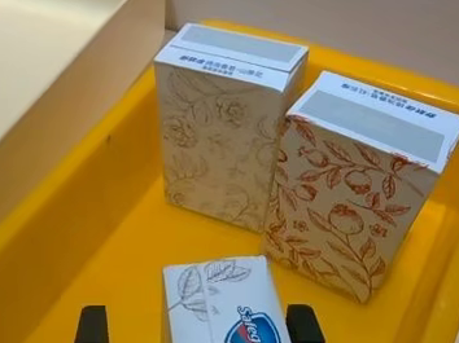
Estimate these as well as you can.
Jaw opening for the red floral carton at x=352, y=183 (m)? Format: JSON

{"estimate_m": 0.061}

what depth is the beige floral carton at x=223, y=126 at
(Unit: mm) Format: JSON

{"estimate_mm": 240}

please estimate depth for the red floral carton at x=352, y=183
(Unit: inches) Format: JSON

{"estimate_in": 8.1}

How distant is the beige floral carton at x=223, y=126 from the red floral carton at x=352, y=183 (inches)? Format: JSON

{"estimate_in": 2.6}

